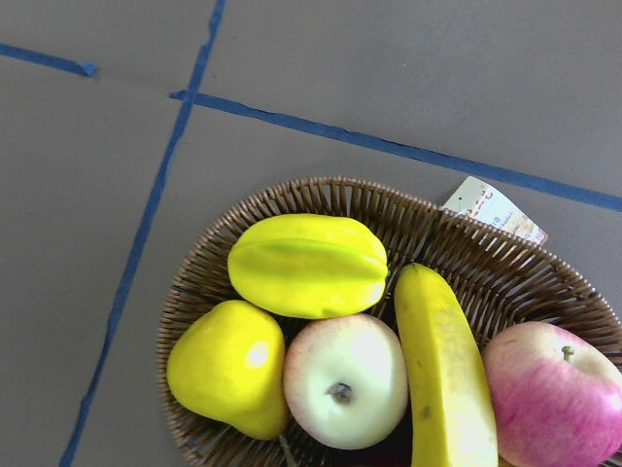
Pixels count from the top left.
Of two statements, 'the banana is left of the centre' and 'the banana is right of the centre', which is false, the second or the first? the first
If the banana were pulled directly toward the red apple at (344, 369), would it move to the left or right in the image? left
